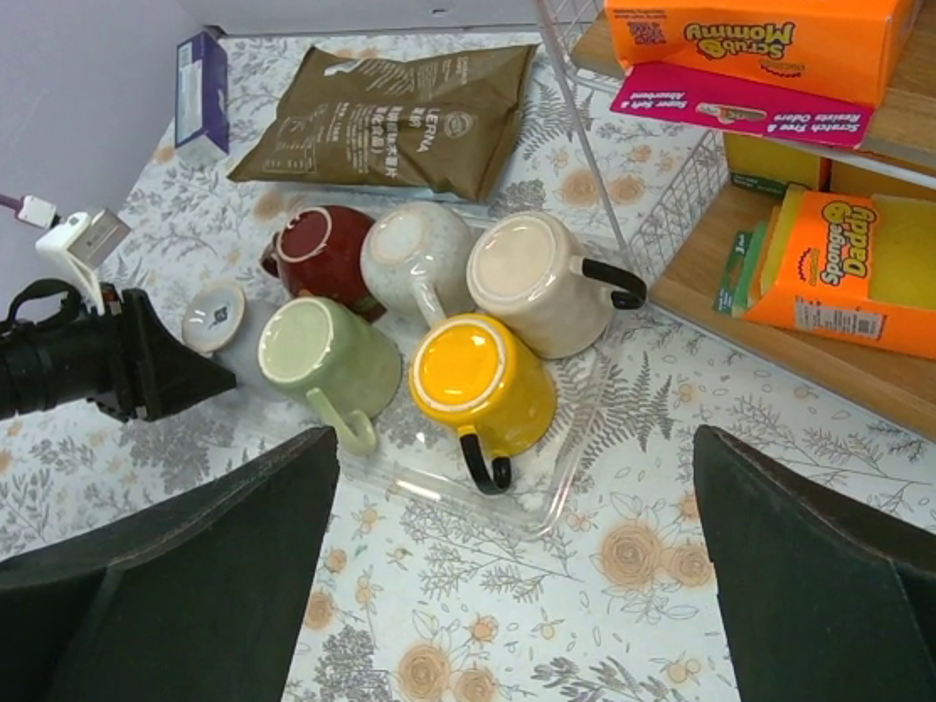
Is it wrong to say that the pale green mug at (322, 356) sits right of the yellow mug at (478, 381) from the camera's point of view? Return JSON.
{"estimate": "yes"}
Suppose the frame were flipped horizontally; would the pale green mug at (322, 356) then be rightward of the black handle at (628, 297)? Return JSON.
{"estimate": "yes"}
With col = int(2 * x / width), which index would the black handle get, column 1 or column 0? Return JSON.
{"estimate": "column 1"}
